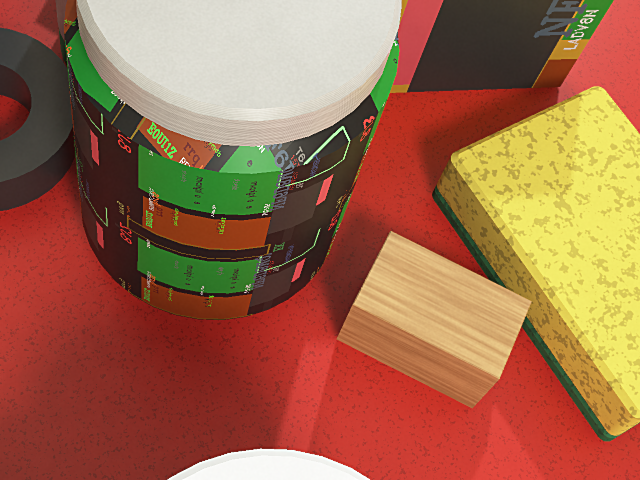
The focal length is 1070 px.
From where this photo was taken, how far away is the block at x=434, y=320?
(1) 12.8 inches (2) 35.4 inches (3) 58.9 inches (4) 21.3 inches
(1)
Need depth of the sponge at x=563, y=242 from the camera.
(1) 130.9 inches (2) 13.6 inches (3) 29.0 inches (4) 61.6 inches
(2)
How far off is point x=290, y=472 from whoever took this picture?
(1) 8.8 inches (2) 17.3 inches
(1)
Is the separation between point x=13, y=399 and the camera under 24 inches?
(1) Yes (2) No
(1)
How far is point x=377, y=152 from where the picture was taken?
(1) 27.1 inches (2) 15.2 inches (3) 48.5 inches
(2)
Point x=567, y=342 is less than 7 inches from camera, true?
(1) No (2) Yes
(1)
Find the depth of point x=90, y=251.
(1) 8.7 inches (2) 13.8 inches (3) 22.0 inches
(2)
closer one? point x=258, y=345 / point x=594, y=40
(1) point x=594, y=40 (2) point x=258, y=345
(2)
